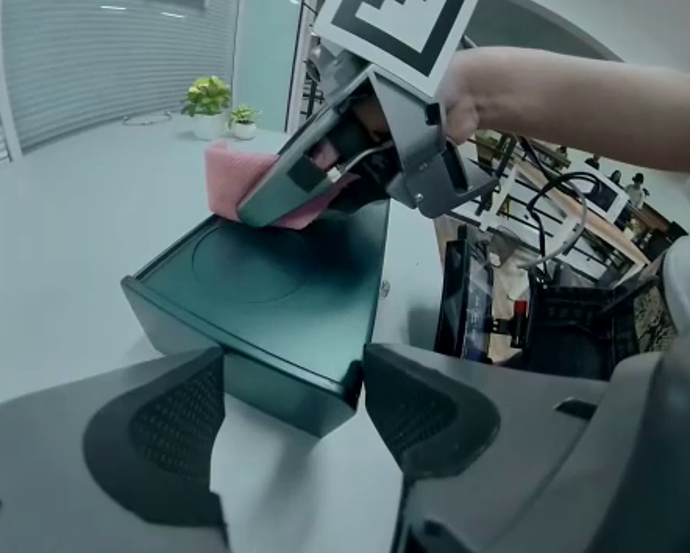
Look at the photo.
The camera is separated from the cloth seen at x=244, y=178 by 138 mm.
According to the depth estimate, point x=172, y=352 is 123 mm from the camera.
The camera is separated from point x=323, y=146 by 117 mm.
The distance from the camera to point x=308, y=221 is 168 mm.
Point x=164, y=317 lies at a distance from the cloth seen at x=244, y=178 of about 100 mm.
